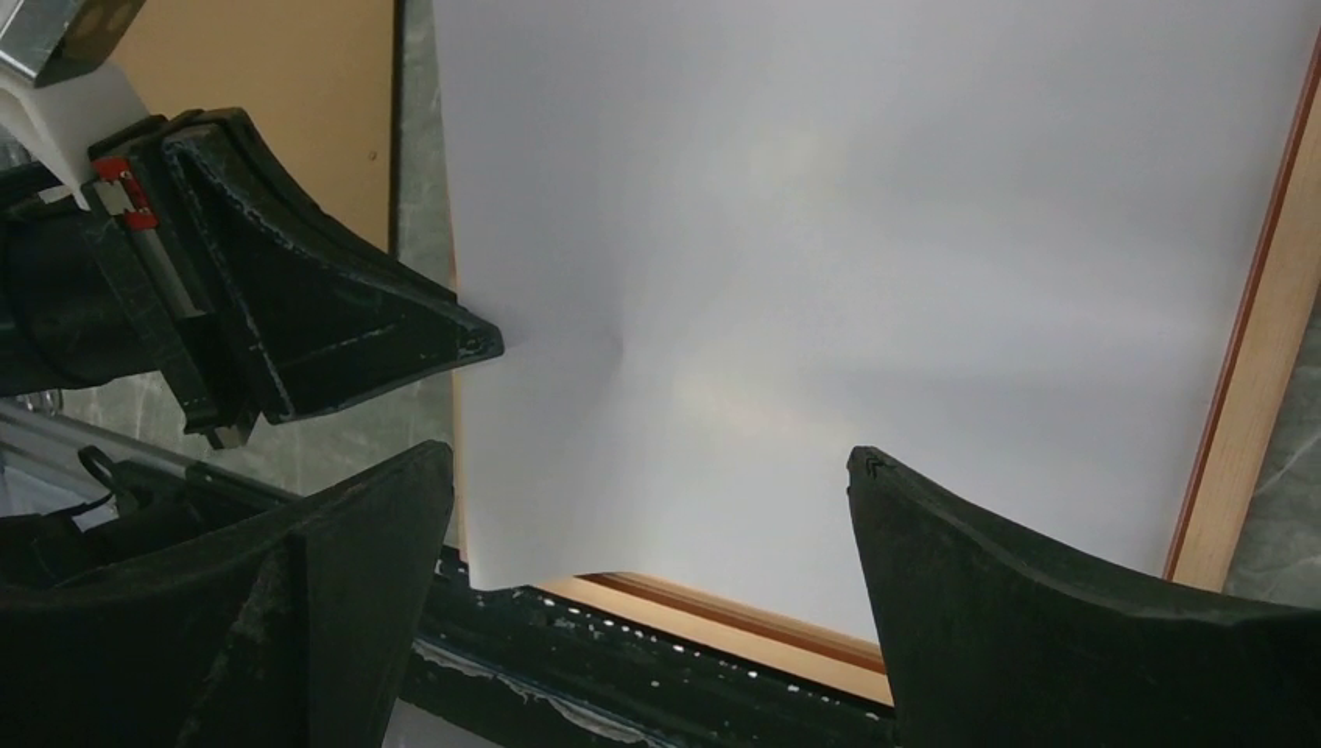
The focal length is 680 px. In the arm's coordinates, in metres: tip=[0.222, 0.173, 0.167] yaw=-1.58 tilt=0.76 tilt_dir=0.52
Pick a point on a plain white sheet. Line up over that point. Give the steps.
Plain white sheet: at (851, 222)
Where the gripper would land: (821, 338)
Error right in the image ≈ 0.011 m
Error up in the image ≈ 0.048 m
Image right, in the arm's axes = (cos(yaw), sin(yaw)) = (cos(-1.58), sin(-1.58)) = (-0.009, -1.000)
Image up, in the arm's axes = (-sin(yaw), cos(yaw)) = (1.000, -0.009)
Move = error right · image right + error up · image up = 0.011 · (-0.009, -1.000) + 0.048 · (1.000, -0.009) = (0.048, -0.011) m
Goal = tip + move = (0.222, 0.173) + (0.048, -0.011) = (0.270, 0.162) m
Length of the move = √(0.048² + (-0.011)²) = 0.049 m
Lined up already (within 0.02 m)? 0.049 ≥ 0.02, so no
